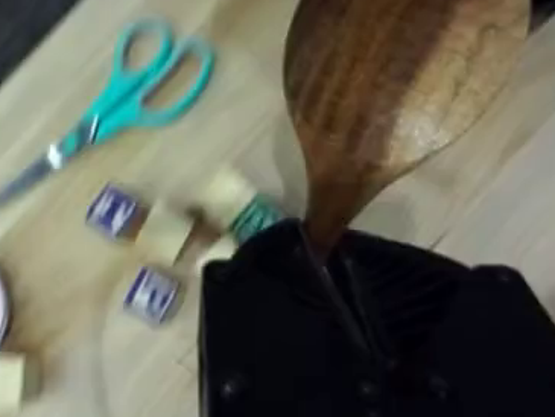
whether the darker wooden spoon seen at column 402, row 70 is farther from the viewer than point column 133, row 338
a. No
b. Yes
a. No
